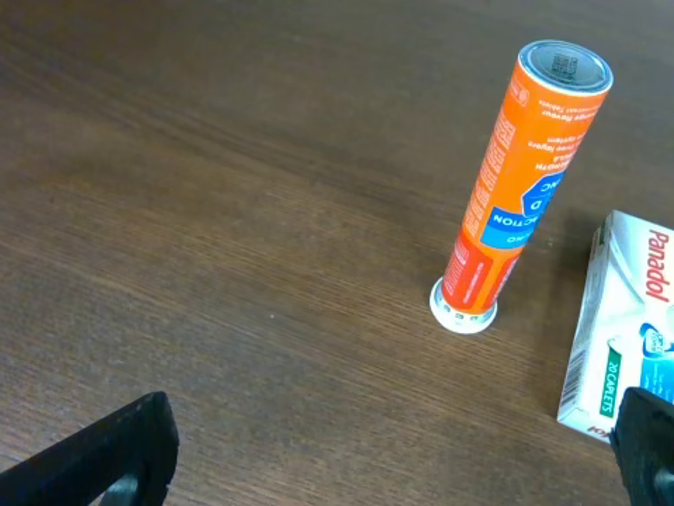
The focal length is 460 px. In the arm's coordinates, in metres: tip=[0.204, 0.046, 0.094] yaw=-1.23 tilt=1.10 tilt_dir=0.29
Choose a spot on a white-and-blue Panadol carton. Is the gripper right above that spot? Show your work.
White-and-blue Panadol carton: at (638, 339)
Going straight down, the gripper lands at: (368, 498)
Offset right in the image ≈ 0.118 m
Offset up in the image ≈ 0.063 m
Image right, in the arm's axes = (cos(yaw), sin(yaw)) = (cos(-1.23), sin(-1.23)) = (0.334, -0.942)
Image up, in the arm's axes = (-sin(yaw), cos(yaw)) = (0.942, 0.334)
Move = offset right · image right + offset up · image up = 0.118 · (0.334, -0.942) + 0.063 · (0.942, 0.334) = (0.099, -0.090) m
Goal = tip + move = (0.204, 0.046) + (0.099, -0.090) = (0.303, -0.044) m
Length of the move = √(0.099² + (-0.090)²) = 0.134 m
Lined up (within 0.02 m)? 0.134 ≥ 0.02, so no
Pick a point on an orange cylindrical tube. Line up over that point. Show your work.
Orange cylindrical tube: at (562, 78)
Going straight down, the gripper lands at: (368, 498)
Offset right in the image ≈ 0.044 m
Offset up in the image ≈ 0.088 m
Image right, in the arm's axes = (cos(yaw), sin(yaw)) = (cos(-1.23), sin(-1.23)) = (0.334, -0.942)
Image up, in the arm's axes = (-sin(yaw), cos(yaw)) = (0.942, 0.334)
Move = offset right · image right + offset up · image up = 0.044 · (0.334, -0.942) + 0.088 · (0.942, 0.334) = (0.098, -0.012) m
Goal = tip + move = (0.204, 0.046) + (0.098, -0.012) = (0.302, 0.034) m
Length of the move = √(0.098² + (-0.012)²) = 0.099 m
Lined up already (within 0.02 m)? 0.099 ≥ 0.02, so no
